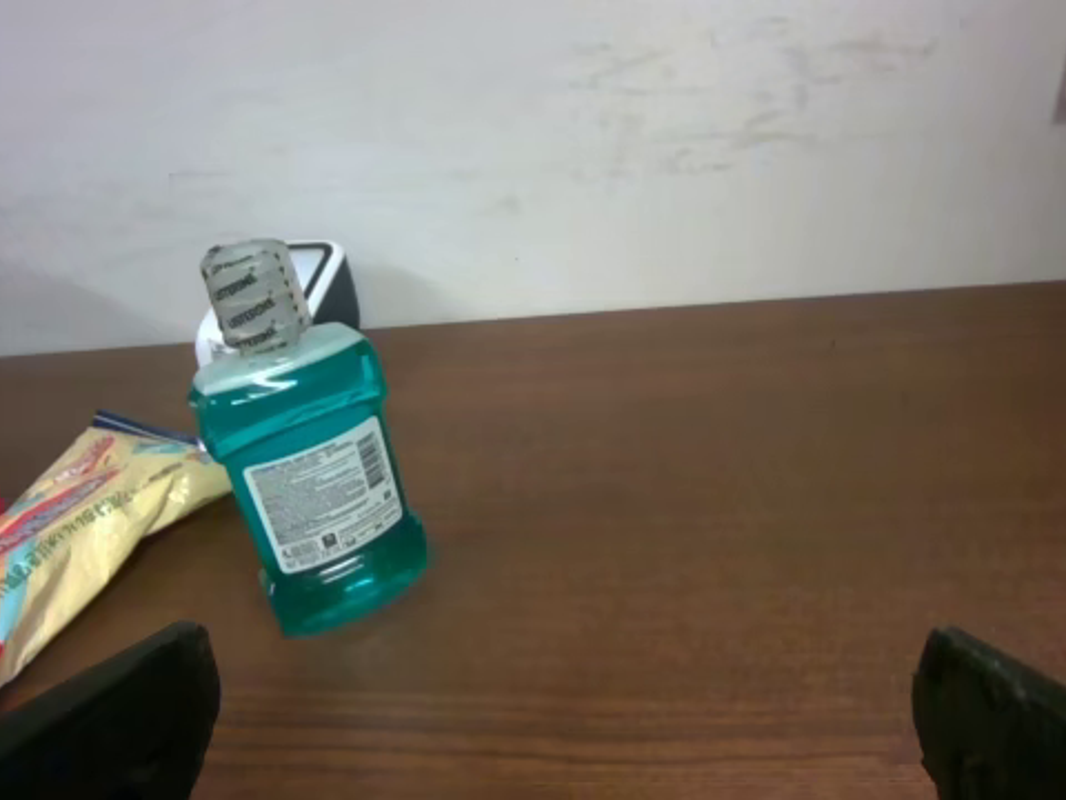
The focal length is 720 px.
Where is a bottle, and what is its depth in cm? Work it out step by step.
Location: (285, 398)
Opposite edges: (213, 457), (384, 400)
Span in the image = sqrt((384 - 213)^2 + (457 - 400)^2) = 180 px
Actual span: about 7.0 cm
Distance from the camera = focal length * actual span / span in the image = 720 * 7.0 / 180 = 28.0 cm
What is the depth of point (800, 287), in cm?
61.2
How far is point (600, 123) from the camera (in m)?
0.554
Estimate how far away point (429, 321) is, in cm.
64.6
